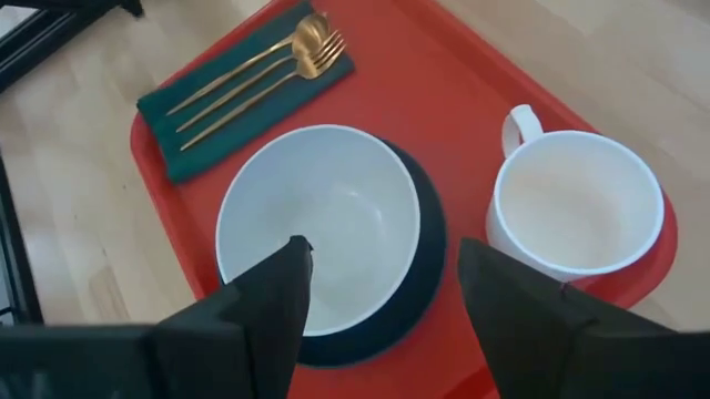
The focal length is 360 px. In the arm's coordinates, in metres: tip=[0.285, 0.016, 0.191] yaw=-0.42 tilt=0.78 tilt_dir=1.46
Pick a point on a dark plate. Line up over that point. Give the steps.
Dark plate: at (427, 266)
Spot straight below the gripper: (439, 308)
Gap right in the picture ≈ -0.002 m
Gap up in the picture ≈ 0.026 m
Picture right, in the arm's axes = (cos(yaw), sin(yaw)) = (cos(-0.42), sin(-0.42)) = (0.913, -0.408)
Picture up, in the arm's axes = (-sin(yaw), cos(yaw)) = (0.408, 0.913)
Move = gap right × picture right + gap up × picture up = -0.002 × (0.913, -0.408) + 0.026 × (0.408, 0.913) = (0.009, 0.025) m
New position = tip + move = (0.285, 0.016) + (0.009, 0.025) = (0.294, 0.041) m
Length of the move = √(0.009² + 0.025²) = 0.027 m
Lined up before moving (within 0.02 m)? 0.027 ≥ 0.02, so no
